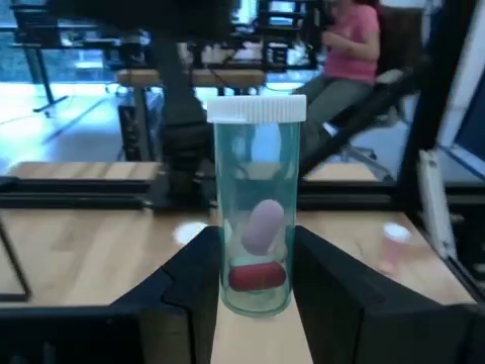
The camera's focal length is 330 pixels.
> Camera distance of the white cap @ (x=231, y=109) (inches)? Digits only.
3.1
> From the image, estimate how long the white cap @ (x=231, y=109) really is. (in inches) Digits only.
1.0
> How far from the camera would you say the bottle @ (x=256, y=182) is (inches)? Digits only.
3.3
